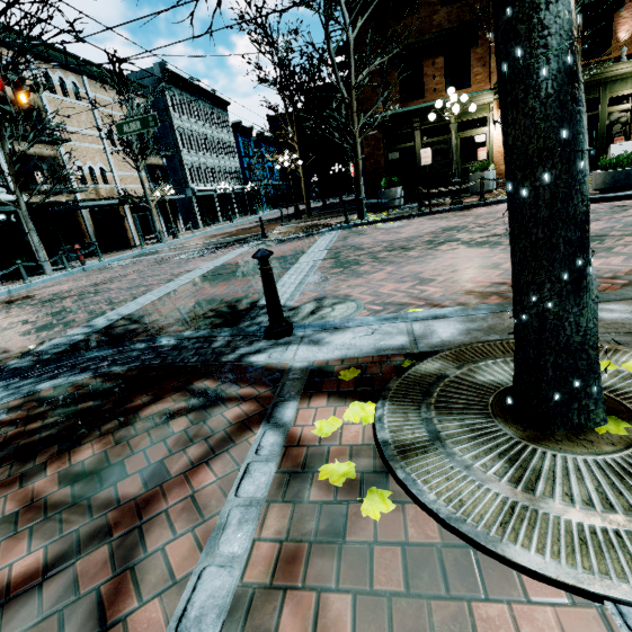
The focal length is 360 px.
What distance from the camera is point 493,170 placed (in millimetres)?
14954

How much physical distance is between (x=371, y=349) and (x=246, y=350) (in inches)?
46.8

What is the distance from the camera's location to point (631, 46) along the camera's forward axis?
44.9ft

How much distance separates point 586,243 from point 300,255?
25.3ft

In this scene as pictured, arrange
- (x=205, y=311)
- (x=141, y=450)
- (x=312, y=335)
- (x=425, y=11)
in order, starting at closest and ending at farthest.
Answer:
1. (x=141, y=450)
2. (x=312, y=335)
3. (x=205, y=311)
4. (x=425, y=11)

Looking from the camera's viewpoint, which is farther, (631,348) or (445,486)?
(631,348)

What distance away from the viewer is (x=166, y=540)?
157cm

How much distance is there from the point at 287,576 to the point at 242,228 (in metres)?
24.9

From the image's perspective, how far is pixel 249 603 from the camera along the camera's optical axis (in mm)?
1288

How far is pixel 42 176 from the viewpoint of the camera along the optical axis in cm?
1908

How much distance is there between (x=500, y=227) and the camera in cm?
805

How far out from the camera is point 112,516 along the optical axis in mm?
1732

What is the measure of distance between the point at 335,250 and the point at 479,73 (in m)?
11.7

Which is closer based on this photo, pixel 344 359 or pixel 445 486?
pixel 445 486

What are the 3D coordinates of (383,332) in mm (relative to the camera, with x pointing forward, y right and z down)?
(3256, 602, 148)

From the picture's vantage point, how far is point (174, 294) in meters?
7.13

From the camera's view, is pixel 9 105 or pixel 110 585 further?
pixel 9 105

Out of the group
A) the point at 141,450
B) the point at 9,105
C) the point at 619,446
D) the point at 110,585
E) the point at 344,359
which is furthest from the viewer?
the point at 9,105

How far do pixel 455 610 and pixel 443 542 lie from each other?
23 centimetres

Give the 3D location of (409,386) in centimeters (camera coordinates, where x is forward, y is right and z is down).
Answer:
(234, 60, 45)

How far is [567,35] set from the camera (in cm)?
150

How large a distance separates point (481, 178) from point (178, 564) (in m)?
13.6

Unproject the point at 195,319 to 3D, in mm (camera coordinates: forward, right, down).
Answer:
(5179, -1755, 44)
